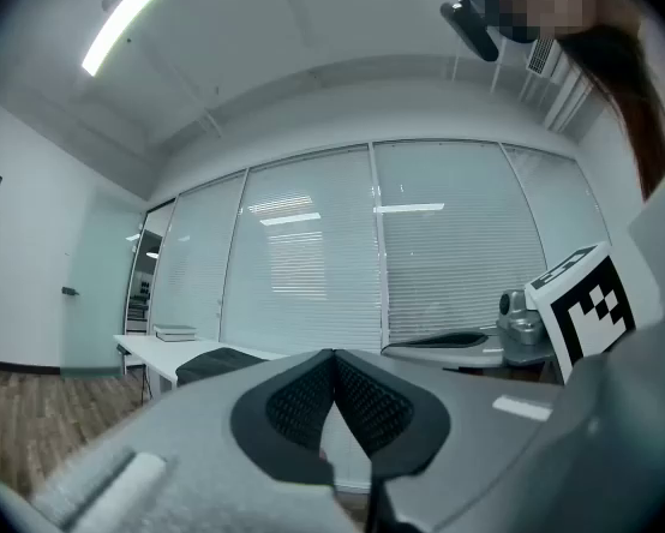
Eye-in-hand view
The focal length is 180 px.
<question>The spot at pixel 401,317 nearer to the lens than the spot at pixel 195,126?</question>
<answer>yep</answer>
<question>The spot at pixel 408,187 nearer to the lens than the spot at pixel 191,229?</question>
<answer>yep</answer>
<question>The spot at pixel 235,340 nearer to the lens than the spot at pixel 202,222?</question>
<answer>yep</answer>
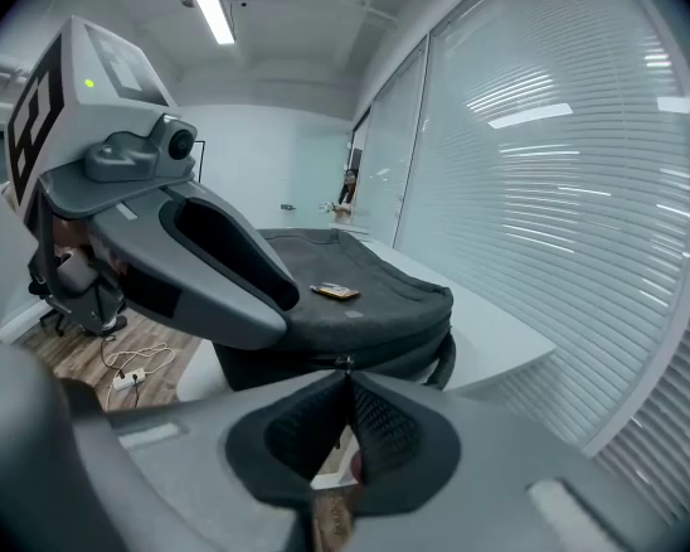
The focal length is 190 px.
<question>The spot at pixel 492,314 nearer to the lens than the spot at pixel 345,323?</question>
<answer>nope</answer>
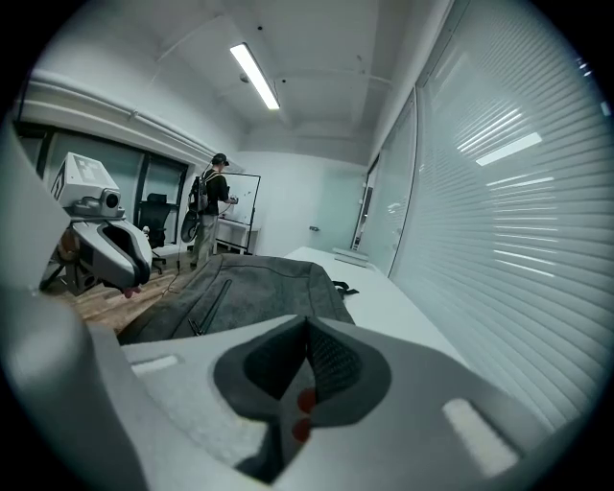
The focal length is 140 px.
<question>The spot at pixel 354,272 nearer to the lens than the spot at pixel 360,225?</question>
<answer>yep</answer>
